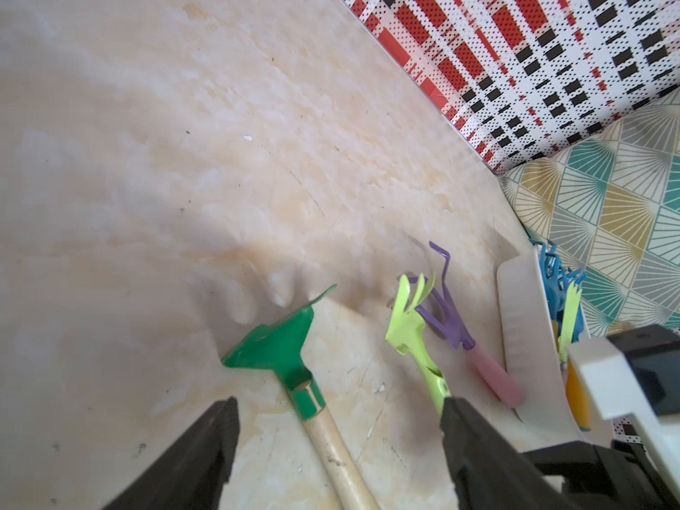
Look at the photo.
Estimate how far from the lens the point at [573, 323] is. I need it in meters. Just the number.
0.399
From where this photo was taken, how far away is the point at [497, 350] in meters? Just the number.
0.384
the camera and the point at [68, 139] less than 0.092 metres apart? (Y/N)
N
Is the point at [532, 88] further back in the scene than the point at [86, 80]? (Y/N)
Y
